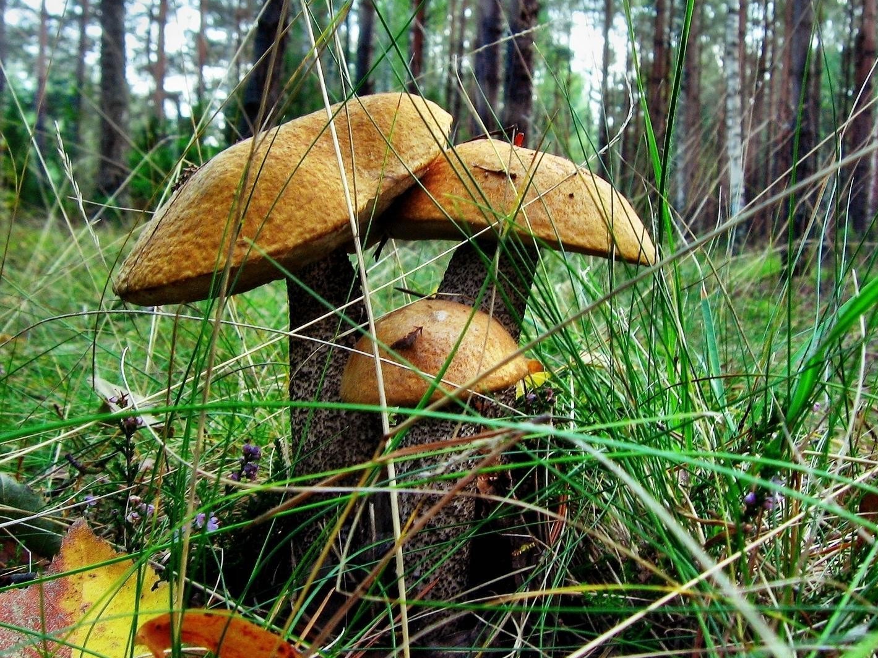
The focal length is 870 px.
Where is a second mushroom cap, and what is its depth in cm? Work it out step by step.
Pixel: (430, 352)
Edge pixels: (344, 368), (515, 342)
Apparent span = sqrt((515 - 344)^2 + (368 - 342)^2) = 173 px
True span ≈ 5.8 cm
Distance from the camera = focal length * true span / apparent span = 870 * 5.8 / 173 = 29.2 cm
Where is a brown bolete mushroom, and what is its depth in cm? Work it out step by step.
Pixel: (298, 239)
Edge pixels: (295, 473), (334, 105)
Apparent span = sqrt((334 - 295)^2 + (473 - 105)^2) = 370 px
True span ≈ 12.6 cm
Distance from the camera = focal length * true span / apparent span = 870 * 12.6 / 370 = 29.6 cm
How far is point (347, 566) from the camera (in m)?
0.314
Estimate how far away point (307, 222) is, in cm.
28.5
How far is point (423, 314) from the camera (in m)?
0.306
